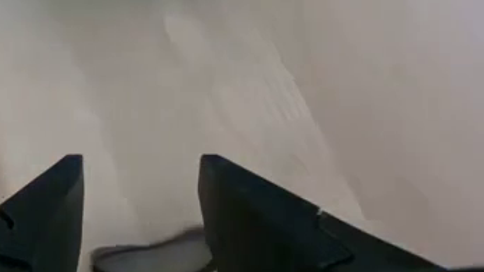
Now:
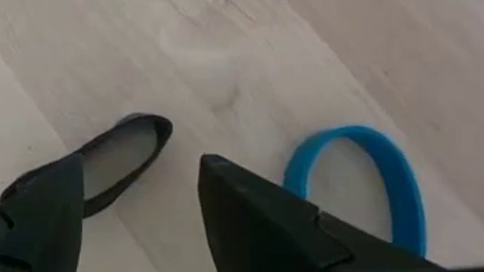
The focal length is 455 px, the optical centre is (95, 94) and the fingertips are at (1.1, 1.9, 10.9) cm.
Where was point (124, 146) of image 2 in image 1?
[186, 250]
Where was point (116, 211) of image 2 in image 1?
out of view
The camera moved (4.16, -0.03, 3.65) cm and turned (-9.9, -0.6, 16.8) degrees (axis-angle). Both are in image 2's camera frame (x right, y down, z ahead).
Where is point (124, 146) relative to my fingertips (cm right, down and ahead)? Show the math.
Same point in image 1: (186, 250)
Lens distortion: small
Without the rotation = (186, 250) rotated by (9.9, 0.6, -16.8) degrees = (216, 136)
Shift in x = 216 - 124 = 92 px
Pixels from centre = 216 - 95 = 121 px
Depth = (focal length × move right - pixels from centre × move ahead) / shift = (455 × 4.16 - 121 × 3.65) / 92 = (1892.8 - 441.65) / 92 = 1451.15 / 92 = 15.8 cm
Right of the camera = (x - centre x) × depth / focal length = (124 - 95) × 15.8 / 455 = 1.0 cm
Down from the camera = (y - centre y) × depth / focal length = (146 - 94) × 15.8 / 455 = 1.8 cm
From the fingertips = (right, down, depth) - fingertips = (1.0, 1.8, 15.8) - (1.1, 1.9, 10.9) = (-0.1, -0.1, 4.9) cm
Between the fingers? no
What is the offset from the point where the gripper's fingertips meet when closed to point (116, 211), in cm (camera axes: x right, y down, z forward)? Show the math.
Same point in image 1: out of view, so can't triangulate
Depth ≈ 15.1 cm
Right of the camera = (x - centre x) × depth / focal length = (116 - 95) × 15.1 / 455 = 0.7 cm
Down from the camera = (y - centre y) × depth / focal length = (211 - 94) × 15.1 / 455 = 3.9 cm
From the fingertips = (right, down, depth) - fingertips = (0.7, 3.9, 15.1) - (1.1, 1.9, 10.9) = (-0.4, 2.0, 4.2) cm
Between the fingers? no
